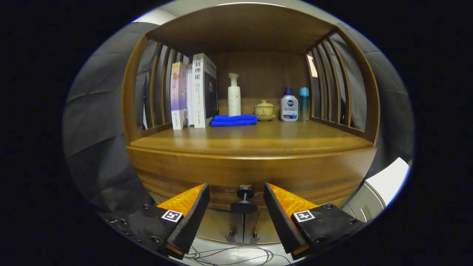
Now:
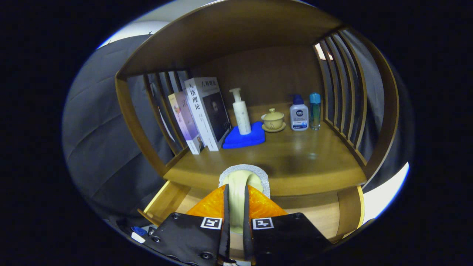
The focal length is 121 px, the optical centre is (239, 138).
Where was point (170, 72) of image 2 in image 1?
[178, 52]
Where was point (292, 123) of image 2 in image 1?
[283, 113]
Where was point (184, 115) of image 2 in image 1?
[179, 84]
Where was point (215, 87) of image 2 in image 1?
[214, 73]
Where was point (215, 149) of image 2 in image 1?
[202, 125]
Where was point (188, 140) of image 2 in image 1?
[174, 110]
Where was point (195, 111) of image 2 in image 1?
[193, 81]
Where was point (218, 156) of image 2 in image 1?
[203, 131]
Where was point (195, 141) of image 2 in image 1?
[181, 114]
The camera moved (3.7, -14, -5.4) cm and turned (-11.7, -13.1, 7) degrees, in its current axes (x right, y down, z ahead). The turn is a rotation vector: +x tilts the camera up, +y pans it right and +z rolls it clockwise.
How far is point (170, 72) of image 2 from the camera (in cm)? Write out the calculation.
Match in image 1: (178, 52)
Lens distortion: too large to triangulate
Depth by eye ≈ 33.9 cm
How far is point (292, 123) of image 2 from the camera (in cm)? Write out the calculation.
Match in image 1: (283, 113)
Lens distortion: too large to triangulate
Depth by eye ≈ 37.8 cm
